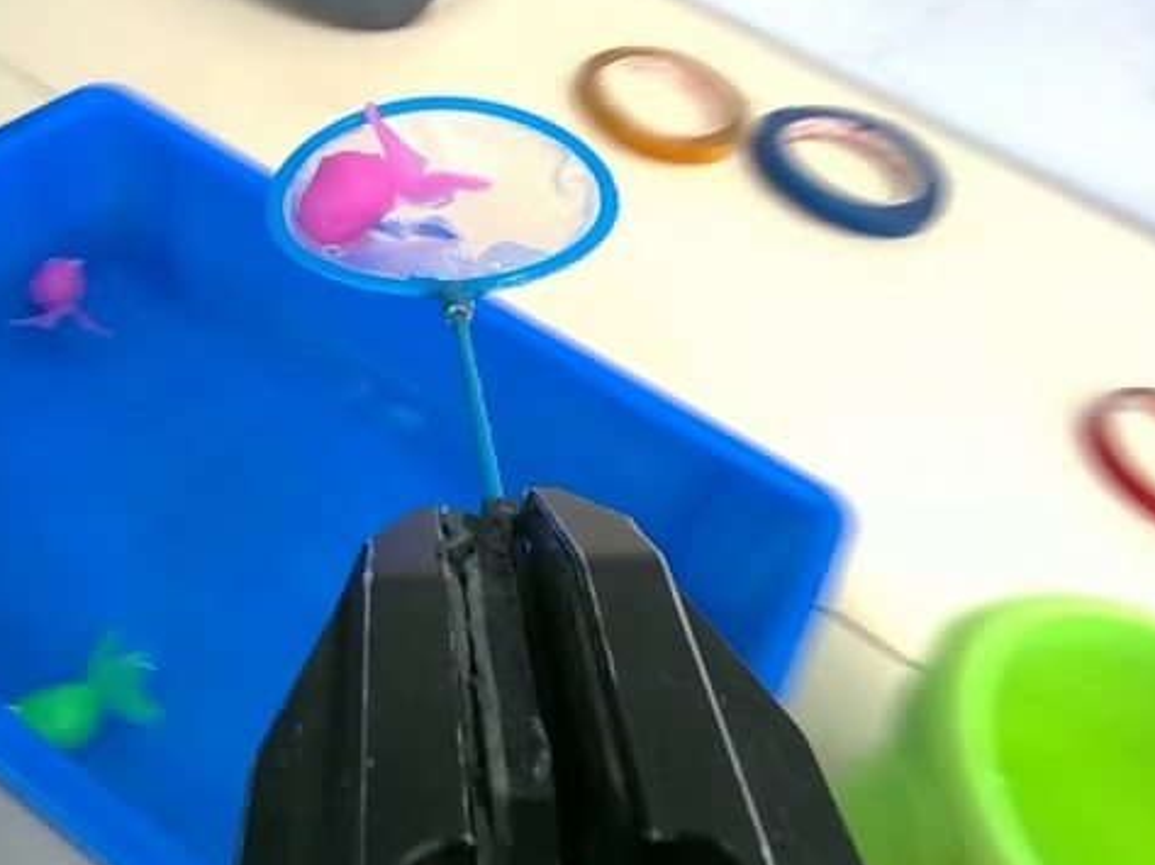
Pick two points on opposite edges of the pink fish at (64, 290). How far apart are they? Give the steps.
Real size ≈ 2.1 cm
Opposite edges: (61, 320), (68, 260)
Size in the image = √((68 - 61)² + (320 - 260)²) = 60 px
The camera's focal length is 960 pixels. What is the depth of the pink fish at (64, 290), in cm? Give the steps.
Distance from the camera = focal length × real size / size in the image = 960 × 2.1 / 60 = 33.6 cm
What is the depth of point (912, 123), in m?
0.553
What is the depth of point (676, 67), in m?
0.552
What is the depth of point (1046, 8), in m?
0.530
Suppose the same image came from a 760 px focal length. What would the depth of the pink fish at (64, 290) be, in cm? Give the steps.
Distance from the camera = focal length × real size / size in the image = 760 × 2.1 / 60 = 26.6 cm
